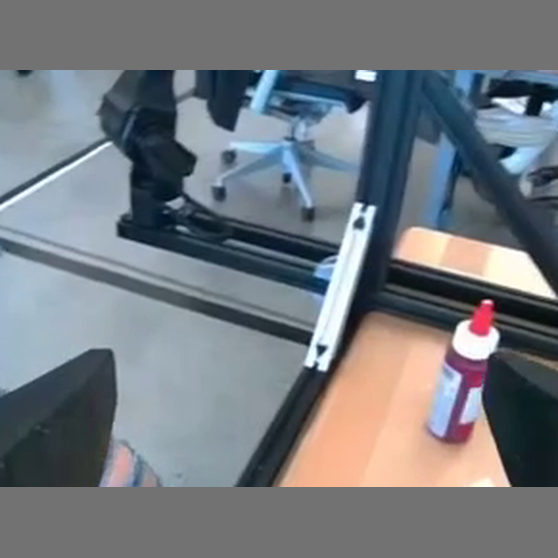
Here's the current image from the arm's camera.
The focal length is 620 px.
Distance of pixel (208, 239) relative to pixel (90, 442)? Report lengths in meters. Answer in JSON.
{"value_m": 0.59}

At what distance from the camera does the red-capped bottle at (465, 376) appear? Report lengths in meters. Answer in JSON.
{"value_m": 0.44}

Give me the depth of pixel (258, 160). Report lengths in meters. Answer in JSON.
{"value_m": 2.69}

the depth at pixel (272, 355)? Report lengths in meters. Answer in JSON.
{"value_m": 1.80}

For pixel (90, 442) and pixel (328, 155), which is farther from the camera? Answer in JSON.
{"value": "pixel (328, 155)"}

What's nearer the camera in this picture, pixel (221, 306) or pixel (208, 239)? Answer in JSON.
{"value": "pixel (208, 239)"}

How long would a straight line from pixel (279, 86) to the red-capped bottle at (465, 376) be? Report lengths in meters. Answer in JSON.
{"value_m": 1.69}

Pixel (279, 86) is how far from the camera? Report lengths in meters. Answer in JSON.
{"value_m": 1.98}

